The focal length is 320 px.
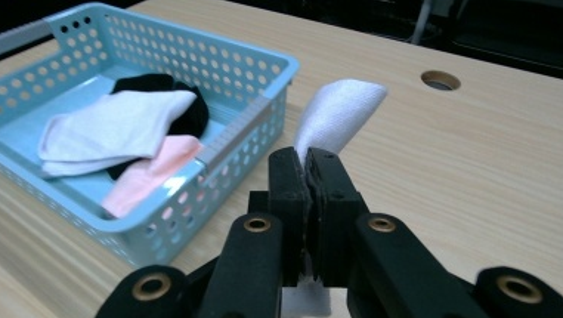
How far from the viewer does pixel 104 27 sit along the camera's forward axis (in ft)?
1.292

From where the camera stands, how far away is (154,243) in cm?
20.8

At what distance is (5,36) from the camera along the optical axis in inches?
12.48

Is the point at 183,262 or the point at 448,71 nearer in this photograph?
the point at 183,262

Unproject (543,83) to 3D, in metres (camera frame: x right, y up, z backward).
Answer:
(0.339, 0.098, -0.422)

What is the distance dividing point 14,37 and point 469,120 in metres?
0.500

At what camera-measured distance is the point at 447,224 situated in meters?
0.271

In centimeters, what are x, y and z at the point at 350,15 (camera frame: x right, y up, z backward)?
(38.6, 80.0, -178.1)

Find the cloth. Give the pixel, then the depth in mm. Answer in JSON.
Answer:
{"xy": [337, 110], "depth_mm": 120}

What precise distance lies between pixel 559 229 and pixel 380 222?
0.947 ft

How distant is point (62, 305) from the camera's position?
0.713 ft

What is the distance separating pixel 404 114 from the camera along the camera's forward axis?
37.2cm

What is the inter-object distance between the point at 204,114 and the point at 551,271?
325mm

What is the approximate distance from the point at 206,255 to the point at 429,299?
21.7 cm

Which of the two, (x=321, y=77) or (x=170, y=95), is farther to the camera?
(x=321, y=77)

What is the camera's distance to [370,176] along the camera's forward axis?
12.04 inches

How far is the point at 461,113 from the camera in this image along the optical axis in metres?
0.377

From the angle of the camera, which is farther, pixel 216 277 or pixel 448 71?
pixel 448 71
